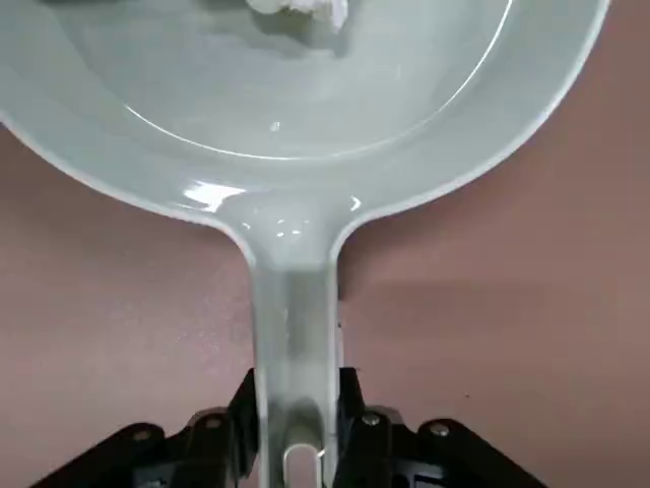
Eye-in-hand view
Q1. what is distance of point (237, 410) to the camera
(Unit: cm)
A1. 11.6 centimeters

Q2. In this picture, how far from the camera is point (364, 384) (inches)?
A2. 10.1 inches

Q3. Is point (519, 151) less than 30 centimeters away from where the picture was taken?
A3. yes

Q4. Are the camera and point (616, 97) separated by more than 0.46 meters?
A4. no

